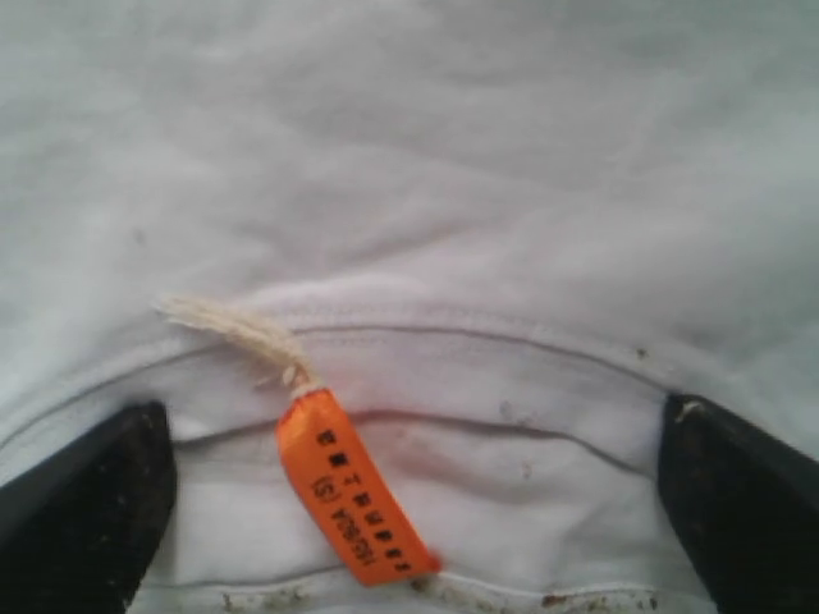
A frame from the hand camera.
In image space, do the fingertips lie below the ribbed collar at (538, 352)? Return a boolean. true
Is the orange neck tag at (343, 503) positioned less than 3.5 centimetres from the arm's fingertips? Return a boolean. true
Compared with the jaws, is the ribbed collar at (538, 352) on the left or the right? right
